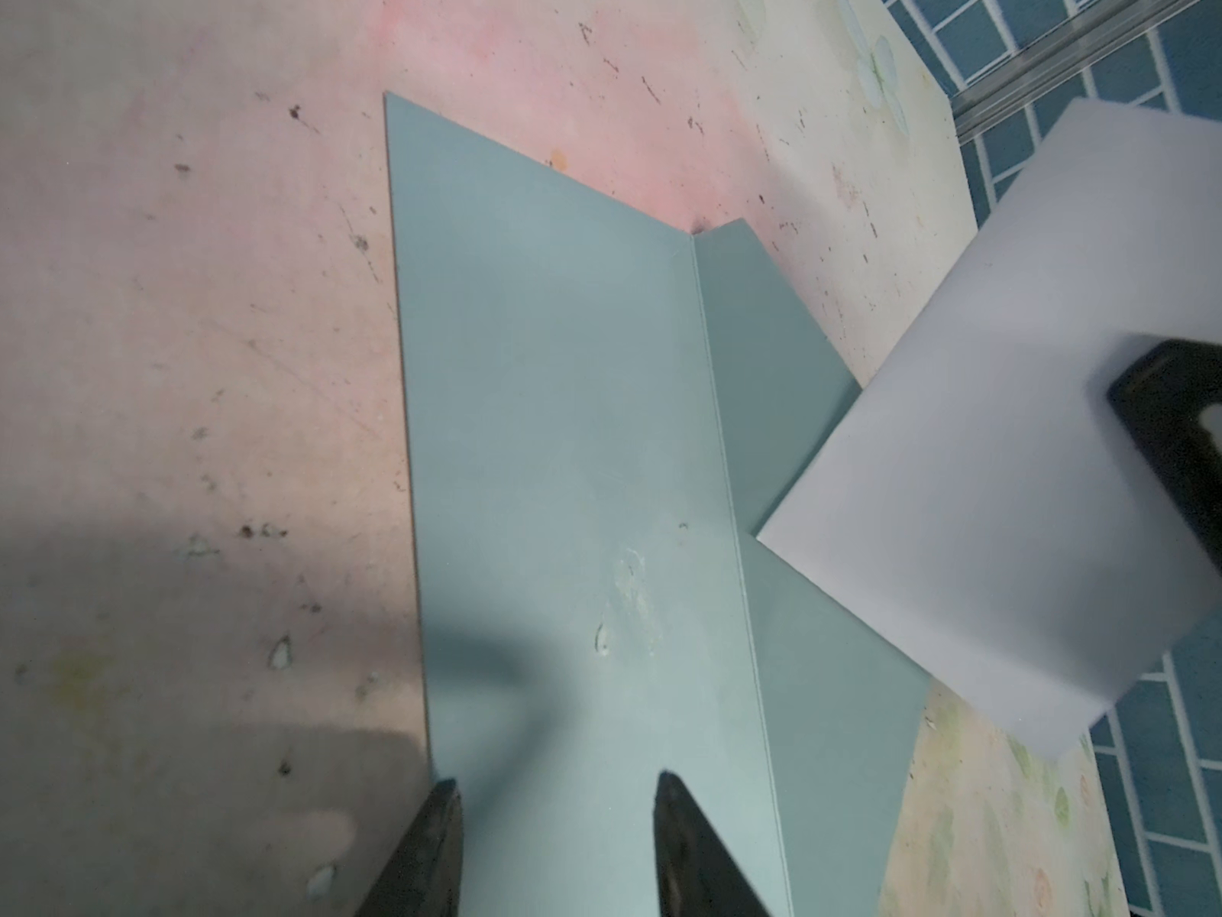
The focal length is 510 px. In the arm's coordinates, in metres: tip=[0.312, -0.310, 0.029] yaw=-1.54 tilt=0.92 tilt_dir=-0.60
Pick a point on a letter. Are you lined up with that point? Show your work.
Letter: at (1016, 476)
Spot straight below the gripper: (499, 780)
Gap right in the picture ≈ 0.111 m
Gap up in the picture ≈ 0.065 m
Picture right, in the arm's axes = (cos(yaw), sin(yaw)) = (cos(-1.54), sin(-1.54)) = (0.031, -1.000)
Picture up, in the arm's axes = (-sin(yaw), cos(yaw)) = (1.000, 0.031)
Move = gap right × picture right + gap up × picture up = 0.111 × (0.031, -1.000) + 0.065 × (1.000, 0.031) = (0.068, -0.109) m
New position = tip + move = (0.312, -0.310) + (0.068, -0.109) = (0.380, -0.419) m
Distance to move = √(0.068² + (-0.109)²) = 0.128 m
Lined up (within 0.02 m)? 0.128 ≥ 0.02, so no
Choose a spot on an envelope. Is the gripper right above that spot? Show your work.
Envelope: at (556, 476)
Spot straight below the gripper: (499, 780)
Gap right in the picture ≈ 0.015 m
Gap up in the picture ≈ 0.064 m
Picture right, in the arm's axes = (cos(yaw), sin(yaw)) = (cos(-1.54), sin(-1.54)) = (0.031, -1.000)
Picture up, in the arm's axes = (-sin(yaw), cos(yaw)) = (1.000, 0.031)
Move = gap right × picture right + gap up × picture up = 0.015 × (0.031, -1.000) + 0.064 × (1.000, 0.031) = (0.064, -0.013) m
New position = tip + move = (0.312, -0.310) + (0.064, -0.013) = (0.376, -0.323) m
Distance to move = √(0.064² + (-0.013)²) = 0.065 m
Lined up (within 0.02 m)? 0.065 ≥ 0.02, so no
